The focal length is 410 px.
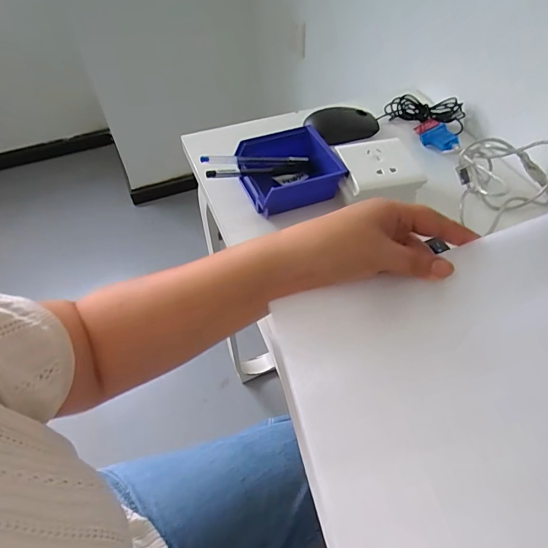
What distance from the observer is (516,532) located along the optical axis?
231 millimetres

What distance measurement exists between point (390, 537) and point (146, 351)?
22.0 cm

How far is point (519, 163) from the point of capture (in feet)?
1.64

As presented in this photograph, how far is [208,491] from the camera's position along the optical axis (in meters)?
0.49

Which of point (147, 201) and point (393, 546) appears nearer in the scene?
point (393, 546)

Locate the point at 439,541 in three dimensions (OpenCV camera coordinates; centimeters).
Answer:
(9.6, 15.4, 23.8)

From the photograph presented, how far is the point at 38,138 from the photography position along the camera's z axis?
59.56 inches

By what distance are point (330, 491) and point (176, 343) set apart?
0.16 meters

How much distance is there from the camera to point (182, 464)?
0.51 meters

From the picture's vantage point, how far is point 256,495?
0.50 m

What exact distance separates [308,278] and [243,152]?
0.26m

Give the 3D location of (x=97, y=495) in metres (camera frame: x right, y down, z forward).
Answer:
(-0.112, 0.140, 0.260)

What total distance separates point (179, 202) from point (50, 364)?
1.32m

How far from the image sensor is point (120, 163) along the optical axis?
1521 mm

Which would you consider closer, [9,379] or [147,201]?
[9,379]

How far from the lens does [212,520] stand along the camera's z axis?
475 millimetres

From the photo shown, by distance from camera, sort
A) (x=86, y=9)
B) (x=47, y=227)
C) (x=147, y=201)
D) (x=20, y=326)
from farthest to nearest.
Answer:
(x=47, y=227) → (x=147, y=201) → (x=86, y=9) → (x=20, y=326)

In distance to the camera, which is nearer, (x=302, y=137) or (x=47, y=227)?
(x=302, y=137)

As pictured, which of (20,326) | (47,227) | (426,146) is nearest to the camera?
(20,326)

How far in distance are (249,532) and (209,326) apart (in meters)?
0.30

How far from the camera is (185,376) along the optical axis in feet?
3.61

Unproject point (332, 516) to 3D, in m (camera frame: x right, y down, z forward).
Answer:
(0.036, 0.148, 0.251)

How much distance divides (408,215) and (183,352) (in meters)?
0.21
